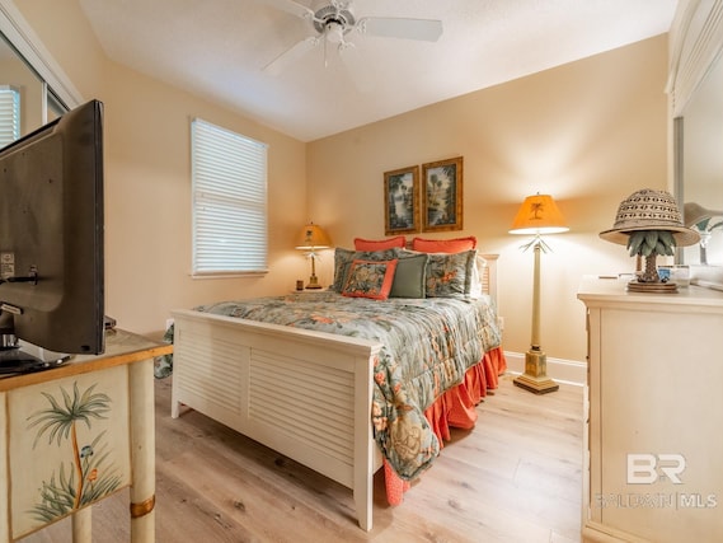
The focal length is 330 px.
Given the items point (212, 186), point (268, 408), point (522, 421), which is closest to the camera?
point (268, 408)

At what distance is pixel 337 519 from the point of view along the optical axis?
131 centimetres

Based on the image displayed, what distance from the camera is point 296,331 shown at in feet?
4.91

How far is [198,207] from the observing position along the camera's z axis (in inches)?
130

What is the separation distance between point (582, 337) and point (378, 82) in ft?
9.22

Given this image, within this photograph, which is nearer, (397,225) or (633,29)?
(633,29)

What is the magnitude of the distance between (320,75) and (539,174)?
6.89ft

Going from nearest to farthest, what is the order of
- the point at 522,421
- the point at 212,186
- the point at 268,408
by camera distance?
the point at 268,408
the point at 522,421
the point at 212,186

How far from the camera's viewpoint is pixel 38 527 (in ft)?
1.98

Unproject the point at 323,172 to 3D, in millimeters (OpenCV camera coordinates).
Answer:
(-510, -1316, 4327)

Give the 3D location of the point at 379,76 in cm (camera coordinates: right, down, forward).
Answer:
(15, -173, 290)

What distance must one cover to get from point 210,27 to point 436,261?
2387 millimetres

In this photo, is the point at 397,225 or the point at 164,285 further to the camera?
the point at 397,225

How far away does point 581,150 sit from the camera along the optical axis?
268 centimetres

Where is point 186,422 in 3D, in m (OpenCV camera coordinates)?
(-1.12, 0.97, 2.07)

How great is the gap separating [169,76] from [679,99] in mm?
3779

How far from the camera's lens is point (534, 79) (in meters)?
2.86

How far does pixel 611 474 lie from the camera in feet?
3.46

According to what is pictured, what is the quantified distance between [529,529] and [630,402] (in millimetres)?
661

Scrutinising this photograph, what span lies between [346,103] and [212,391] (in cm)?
296

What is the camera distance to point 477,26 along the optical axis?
7.45 ft

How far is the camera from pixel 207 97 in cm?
324

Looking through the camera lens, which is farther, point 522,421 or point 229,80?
point 229,80
